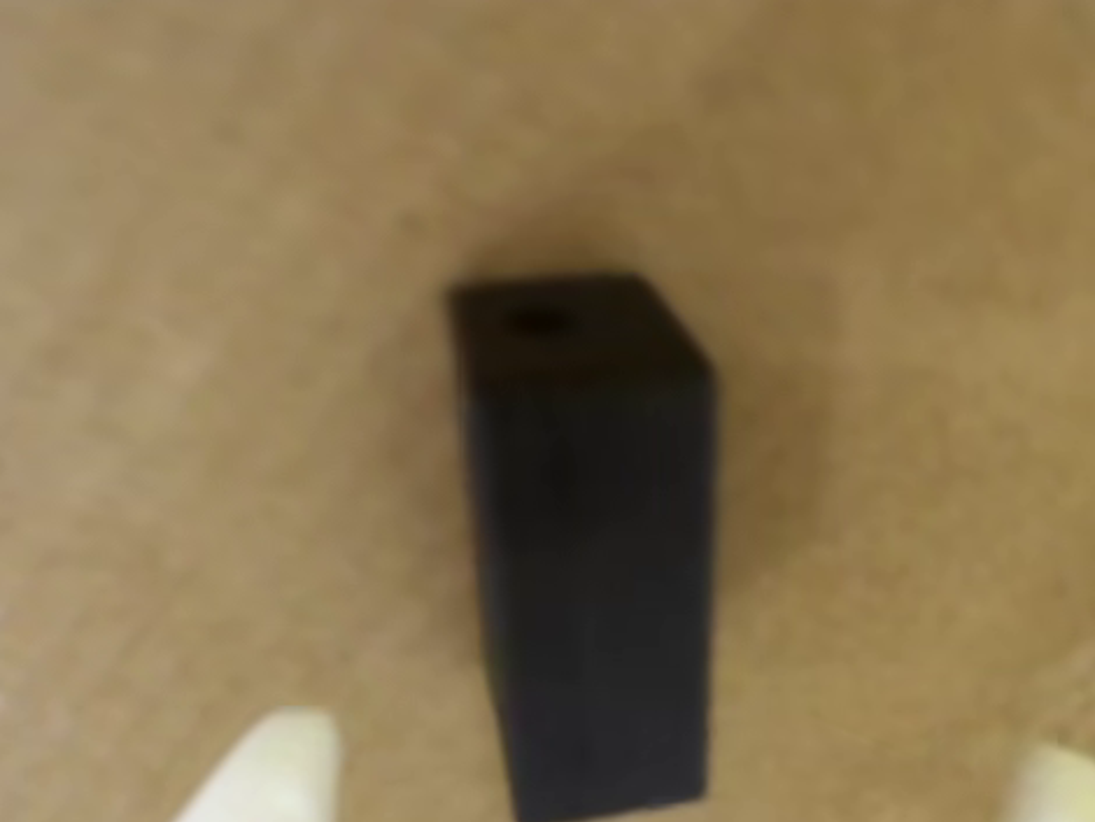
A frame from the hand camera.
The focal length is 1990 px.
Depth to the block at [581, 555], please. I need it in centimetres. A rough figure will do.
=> approx. 14cm
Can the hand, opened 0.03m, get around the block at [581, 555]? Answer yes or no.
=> yes
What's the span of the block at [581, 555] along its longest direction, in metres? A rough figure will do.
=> approx. 0.04m
